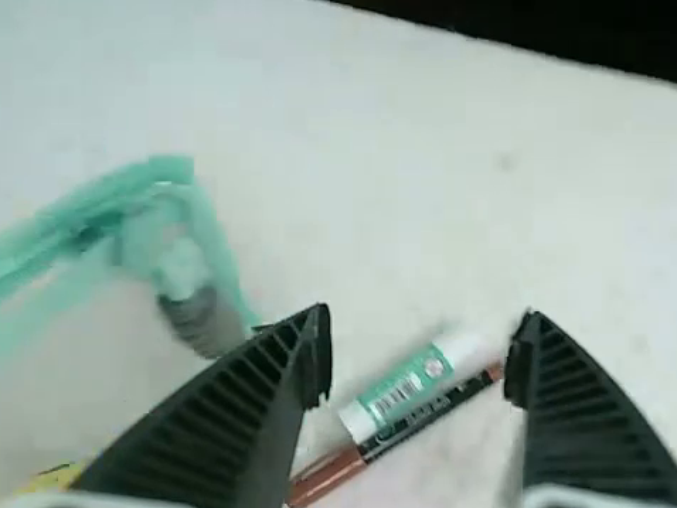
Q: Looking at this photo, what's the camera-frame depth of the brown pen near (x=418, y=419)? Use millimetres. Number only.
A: 310
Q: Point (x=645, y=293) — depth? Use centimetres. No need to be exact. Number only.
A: 34
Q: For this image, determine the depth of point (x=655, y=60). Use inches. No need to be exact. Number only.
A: 23
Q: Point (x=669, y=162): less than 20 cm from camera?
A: No
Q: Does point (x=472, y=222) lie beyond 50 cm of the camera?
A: No
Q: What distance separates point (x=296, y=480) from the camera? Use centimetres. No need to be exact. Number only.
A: 31
